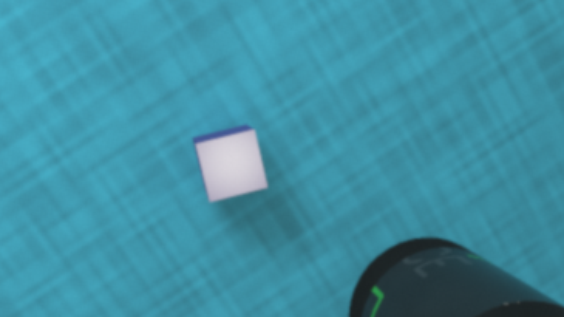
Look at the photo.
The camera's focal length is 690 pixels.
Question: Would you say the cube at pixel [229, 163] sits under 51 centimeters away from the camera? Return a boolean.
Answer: true

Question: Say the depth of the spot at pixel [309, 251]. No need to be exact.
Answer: ~25 centimeters

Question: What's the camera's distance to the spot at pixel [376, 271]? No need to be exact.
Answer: ~24 centimeters

